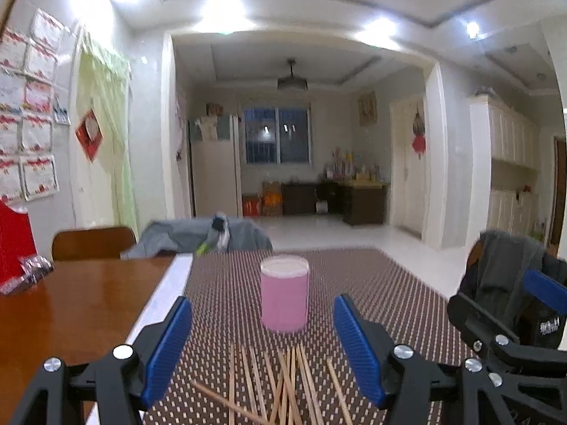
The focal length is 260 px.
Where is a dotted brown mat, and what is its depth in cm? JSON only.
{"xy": [386, 296], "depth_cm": 51.1}
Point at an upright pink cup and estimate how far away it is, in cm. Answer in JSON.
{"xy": [284, 293], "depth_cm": 40.6}
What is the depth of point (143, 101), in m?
2.263
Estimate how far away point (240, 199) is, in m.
4.132
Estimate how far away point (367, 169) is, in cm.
427.2
